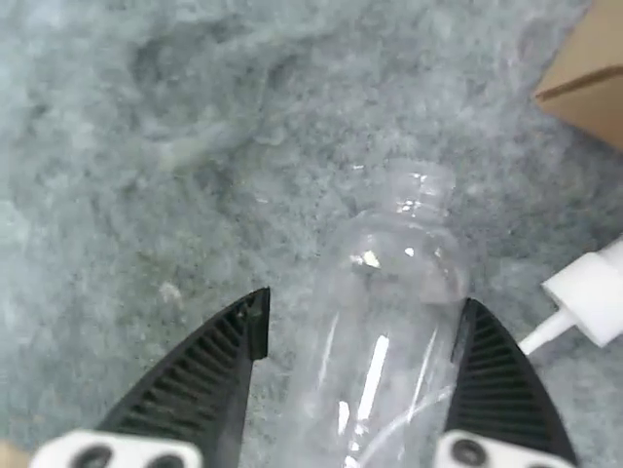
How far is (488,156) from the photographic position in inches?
5.53

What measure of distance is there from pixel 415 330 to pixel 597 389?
6.3 cm

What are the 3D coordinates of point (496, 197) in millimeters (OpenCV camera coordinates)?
(57, -12, 142)

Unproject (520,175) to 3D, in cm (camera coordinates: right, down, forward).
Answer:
(6.4, -1.9, 14.0)

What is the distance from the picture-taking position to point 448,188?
0.144 m

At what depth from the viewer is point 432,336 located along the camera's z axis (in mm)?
148

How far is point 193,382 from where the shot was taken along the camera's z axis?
9.6cm

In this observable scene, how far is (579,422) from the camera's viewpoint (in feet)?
0.489

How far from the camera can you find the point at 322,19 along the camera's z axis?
139 mm

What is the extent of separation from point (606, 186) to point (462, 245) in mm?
46

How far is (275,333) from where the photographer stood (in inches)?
6.34

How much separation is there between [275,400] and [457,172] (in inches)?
4.13

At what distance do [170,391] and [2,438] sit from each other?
5.77 inches

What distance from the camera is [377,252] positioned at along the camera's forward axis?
148 mm

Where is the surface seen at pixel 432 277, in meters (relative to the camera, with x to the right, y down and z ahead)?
(0.038, 0.014, 0.146)

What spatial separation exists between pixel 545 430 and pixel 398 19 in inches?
4.65

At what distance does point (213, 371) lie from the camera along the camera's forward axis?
9.9 centimetres

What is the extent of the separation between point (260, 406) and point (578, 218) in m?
0.129
